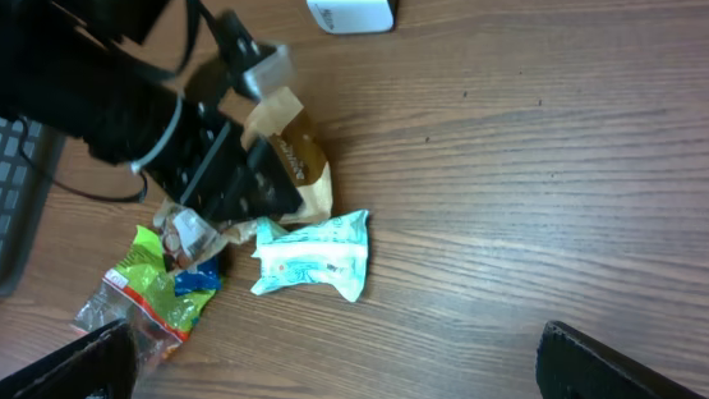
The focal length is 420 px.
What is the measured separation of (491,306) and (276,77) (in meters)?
0.258

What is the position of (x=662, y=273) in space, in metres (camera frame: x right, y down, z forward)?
(0.232, 0.055, 0.323)

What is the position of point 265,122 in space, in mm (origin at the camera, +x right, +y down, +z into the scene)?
(-87, -75, 397)

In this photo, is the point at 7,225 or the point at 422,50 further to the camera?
the point at 7,225

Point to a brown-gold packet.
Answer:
(294, 160)

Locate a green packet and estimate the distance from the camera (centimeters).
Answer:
(148, 288), 46.0 centimeters

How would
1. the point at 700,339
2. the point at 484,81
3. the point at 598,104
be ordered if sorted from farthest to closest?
the point at 484,81 > the point at 598,104 > the point at 700,339

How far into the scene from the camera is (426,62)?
16.87 inches

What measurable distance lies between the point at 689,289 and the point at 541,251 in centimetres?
10.1

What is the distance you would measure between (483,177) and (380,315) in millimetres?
161

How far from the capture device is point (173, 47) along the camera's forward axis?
0.581 metres

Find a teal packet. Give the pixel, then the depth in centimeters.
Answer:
(314, 256), 40.4 centimeters

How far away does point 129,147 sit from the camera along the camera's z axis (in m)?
0.243

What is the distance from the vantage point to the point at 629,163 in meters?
0.344

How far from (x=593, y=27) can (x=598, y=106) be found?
2.97 inches

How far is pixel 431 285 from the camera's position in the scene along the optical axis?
384mm

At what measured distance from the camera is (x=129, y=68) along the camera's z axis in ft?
0.791

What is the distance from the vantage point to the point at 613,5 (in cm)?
37.2

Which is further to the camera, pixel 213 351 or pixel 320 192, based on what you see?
pixel 213 351

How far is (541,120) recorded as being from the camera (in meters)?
0.376
